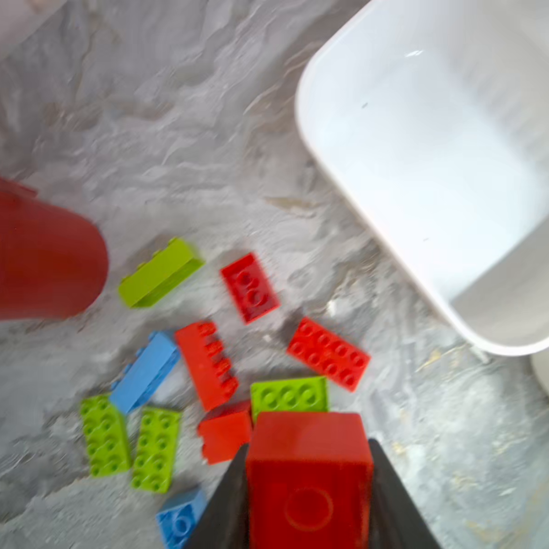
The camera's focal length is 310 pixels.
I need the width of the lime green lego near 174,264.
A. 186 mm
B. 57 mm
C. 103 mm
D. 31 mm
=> D
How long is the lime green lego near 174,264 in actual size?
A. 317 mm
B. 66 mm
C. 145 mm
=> B
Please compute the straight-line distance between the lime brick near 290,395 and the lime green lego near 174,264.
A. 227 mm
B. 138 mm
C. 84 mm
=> B
